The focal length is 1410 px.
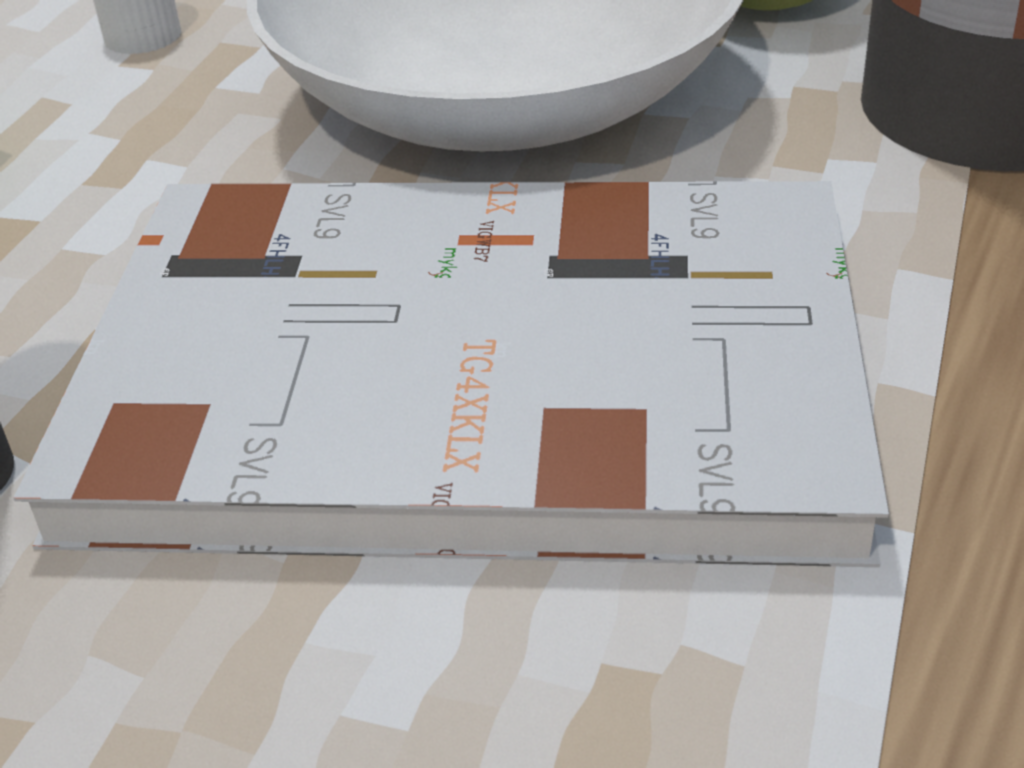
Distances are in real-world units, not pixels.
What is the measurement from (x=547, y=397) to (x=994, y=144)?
165mm

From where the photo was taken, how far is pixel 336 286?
0.343 meters

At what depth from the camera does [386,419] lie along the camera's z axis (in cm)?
30.4

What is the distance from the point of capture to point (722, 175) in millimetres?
400

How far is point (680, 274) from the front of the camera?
33.9 centimetres

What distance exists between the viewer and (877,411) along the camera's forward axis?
32.1cm

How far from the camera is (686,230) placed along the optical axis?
353mm

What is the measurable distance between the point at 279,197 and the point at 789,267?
135mm

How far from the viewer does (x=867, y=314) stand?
348 mm

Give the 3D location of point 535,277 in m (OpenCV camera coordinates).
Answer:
(0.006, -0.026, 0.341)

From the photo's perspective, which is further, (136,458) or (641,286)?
(641,286)

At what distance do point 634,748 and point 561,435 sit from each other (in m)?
0.070

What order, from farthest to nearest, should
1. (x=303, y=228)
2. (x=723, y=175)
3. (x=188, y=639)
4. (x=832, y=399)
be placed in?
(x=723, y=175) > (x=303, y=228) > (x=832, y=399) > (x=188, y=639)

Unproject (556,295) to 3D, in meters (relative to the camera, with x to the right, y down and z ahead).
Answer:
(0.011, -0.021, 0.335)

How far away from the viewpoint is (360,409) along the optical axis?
30.7 centimetres

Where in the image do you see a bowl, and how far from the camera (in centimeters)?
(489, 62), 45.1 centimeters

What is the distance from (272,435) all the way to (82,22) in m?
0.261

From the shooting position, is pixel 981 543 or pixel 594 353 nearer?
pixel 981 543
